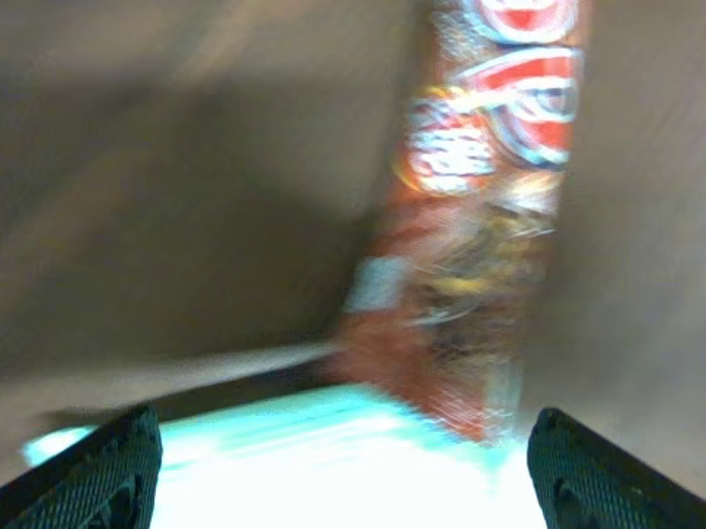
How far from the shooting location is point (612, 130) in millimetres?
169

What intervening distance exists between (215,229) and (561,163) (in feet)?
0.38

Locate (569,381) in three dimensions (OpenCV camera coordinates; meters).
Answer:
(0.075, 0.041, 0.167)

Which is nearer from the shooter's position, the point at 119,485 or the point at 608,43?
the point at 119,485

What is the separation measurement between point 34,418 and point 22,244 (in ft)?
0.16

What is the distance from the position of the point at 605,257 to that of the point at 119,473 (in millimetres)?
160

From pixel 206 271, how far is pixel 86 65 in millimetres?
68

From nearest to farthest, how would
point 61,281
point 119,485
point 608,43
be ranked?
1. point 119,485
2. point 61,281
3. point 608,43

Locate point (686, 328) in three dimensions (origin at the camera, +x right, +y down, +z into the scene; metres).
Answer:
(0.122, 0.023, 0.176)

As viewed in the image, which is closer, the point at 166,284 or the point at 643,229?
the point at 166,284

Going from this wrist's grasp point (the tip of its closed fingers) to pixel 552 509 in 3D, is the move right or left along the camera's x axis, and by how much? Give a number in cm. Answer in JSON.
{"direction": "right", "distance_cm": 4.0}

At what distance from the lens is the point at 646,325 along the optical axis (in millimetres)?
173

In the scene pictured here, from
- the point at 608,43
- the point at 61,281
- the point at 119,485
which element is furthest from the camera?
the point at 608,43

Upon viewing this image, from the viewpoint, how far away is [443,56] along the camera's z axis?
0.472 feet

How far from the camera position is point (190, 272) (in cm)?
14.1

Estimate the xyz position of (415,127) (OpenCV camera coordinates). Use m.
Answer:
(0.019, -0.043, 0.149)

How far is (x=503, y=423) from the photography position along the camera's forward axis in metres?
0.16

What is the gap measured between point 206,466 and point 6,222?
0.293 ft

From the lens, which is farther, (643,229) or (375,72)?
(643,229)

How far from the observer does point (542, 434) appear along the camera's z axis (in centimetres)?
9.2

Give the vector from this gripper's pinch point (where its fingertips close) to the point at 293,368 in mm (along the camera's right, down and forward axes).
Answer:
(-15, -2, 52)

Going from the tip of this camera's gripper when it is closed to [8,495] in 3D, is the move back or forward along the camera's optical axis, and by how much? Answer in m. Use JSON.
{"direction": "back", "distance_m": 0.035}

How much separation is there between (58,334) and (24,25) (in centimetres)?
8.7

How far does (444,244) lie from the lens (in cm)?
14.3

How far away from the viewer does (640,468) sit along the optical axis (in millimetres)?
69

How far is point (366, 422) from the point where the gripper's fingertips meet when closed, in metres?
0.05

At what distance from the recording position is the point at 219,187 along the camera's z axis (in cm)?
14.2
